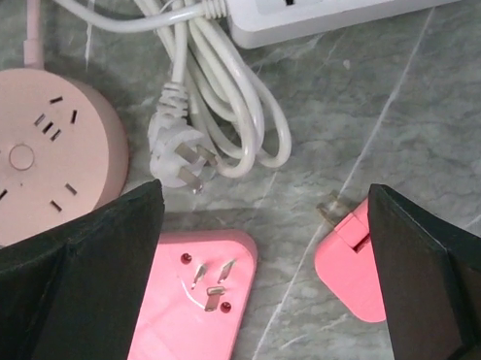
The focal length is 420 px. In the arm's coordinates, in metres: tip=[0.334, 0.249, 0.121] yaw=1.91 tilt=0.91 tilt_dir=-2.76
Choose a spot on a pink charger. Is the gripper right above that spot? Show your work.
Pink charger: pixel (344, 258)
Going straight down, the gripper lands at: (282, 176)
Gap right in the image ≈ 0.037 m
Gap up in the image ≈ -0.046 m
Image right, in the arm's axes = (cos(yaw), sin(yaw)) = (cos(1.91), sin(1.91)) = (-0.333, 0.943)
Image up, in the arm's axes = (-sin(yaw), cos(yaw)) = (-0.943, -0.333)
Move = gap right × image right + gap up × image up = 0.037 × (-0.333, 0.943) + (-0.046) × (-0.943, -0.333) = (0.031, 0.050) m
Target = tip + move = (0.334, 0.249) + (0.031, 0.050) = (0.365, 0.299) m
Length of the move = √(0.031² + 0.050²) = 0.059 m
Lined up (within 0.02 m)? 0.059 ≥ 0.02, so no
